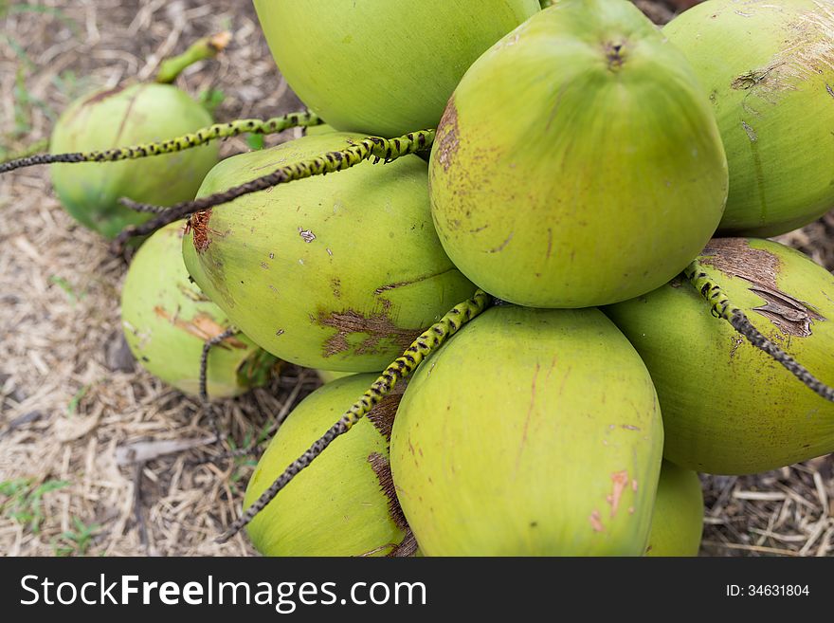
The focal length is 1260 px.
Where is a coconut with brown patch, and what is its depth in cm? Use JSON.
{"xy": [325, 258], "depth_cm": 83.1}
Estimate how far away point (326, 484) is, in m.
0.888
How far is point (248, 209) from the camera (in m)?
0.837
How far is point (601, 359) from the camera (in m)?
0.801
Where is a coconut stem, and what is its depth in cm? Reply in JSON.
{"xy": [281, 175], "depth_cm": 74.9}
